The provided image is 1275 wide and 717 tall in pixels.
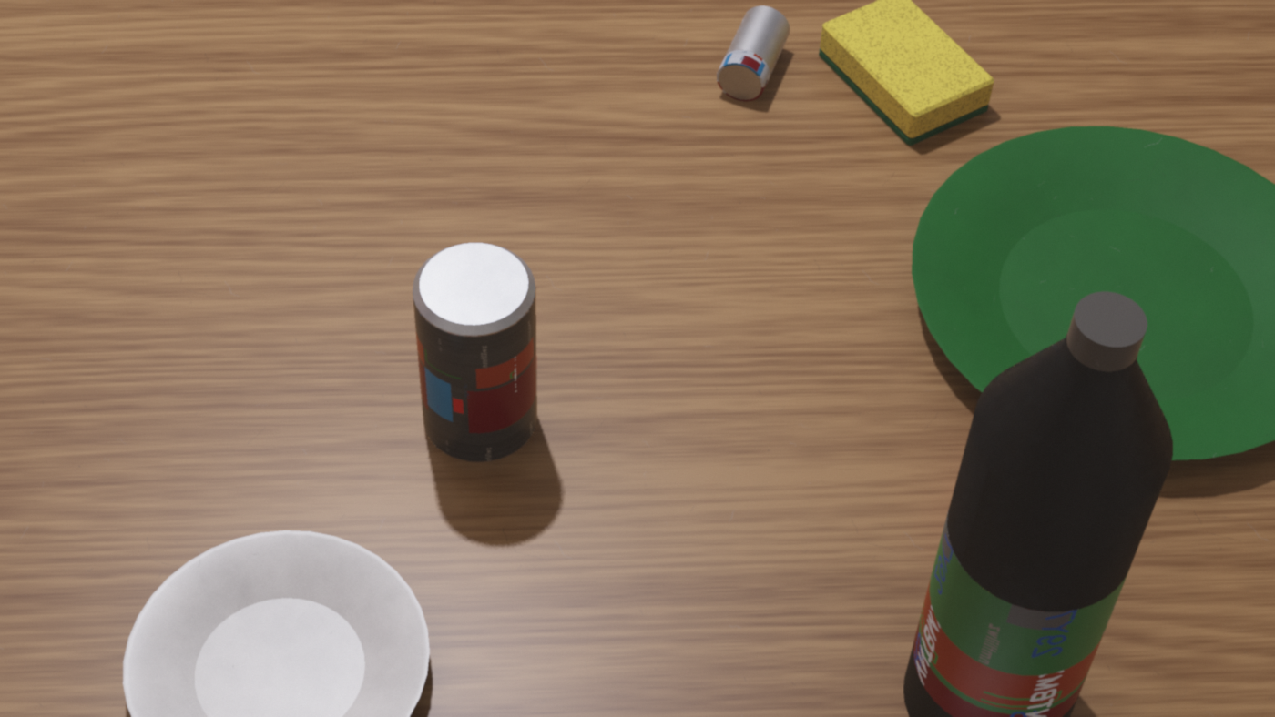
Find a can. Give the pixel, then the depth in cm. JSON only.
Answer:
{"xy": [476, 350], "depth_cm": 107.8}

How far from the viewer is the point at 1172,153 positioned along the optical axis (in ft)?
4.300

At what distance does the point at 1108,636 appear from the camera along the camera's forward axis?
1102mm

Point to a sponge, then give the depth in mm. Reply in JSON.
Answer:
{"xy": [905, 68], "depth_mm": 1339}

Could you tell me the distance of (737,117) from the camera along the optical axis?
134.6cm

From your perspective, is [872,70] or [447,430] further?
[872,70]

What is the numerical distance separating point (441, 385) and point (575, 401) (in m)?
0.109

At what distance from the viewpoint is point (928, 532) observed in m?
1.141

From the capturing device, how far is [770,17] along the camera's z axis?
136.2cm

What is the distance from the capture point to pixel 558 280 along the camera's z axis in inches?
49.26

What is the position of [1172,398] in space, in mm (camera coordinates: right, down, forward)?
(317, 24, 1202)

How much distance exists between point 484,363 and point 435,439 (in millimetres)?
88

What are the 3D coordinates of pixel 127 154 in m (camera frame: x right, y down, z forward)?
(-0.329, -0.132, 1.308)

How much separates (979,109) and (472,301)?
439 mm

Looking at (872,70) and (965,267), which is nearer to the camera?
(965,267)

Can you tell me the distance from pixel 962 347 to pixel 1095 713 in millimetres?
240

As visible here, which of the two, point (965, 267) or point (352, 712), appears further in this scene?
point (965, 267)

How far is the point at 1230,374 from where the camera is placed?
1215mm

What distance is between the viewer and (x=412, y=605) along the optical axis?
3.542 feet
